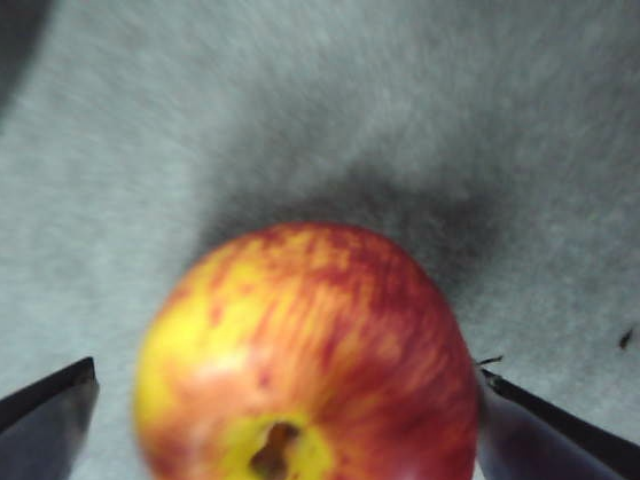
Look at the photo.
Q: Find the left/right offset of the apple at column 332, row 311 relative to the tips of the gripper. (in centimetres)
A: 0.9 cm to the right
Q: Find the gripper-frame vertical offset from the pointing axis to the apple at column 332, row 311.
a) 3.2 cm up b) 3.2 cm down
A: a)
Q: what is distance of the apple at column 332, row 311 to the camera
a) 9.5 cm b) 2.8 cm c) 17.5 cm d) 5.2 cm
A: a)
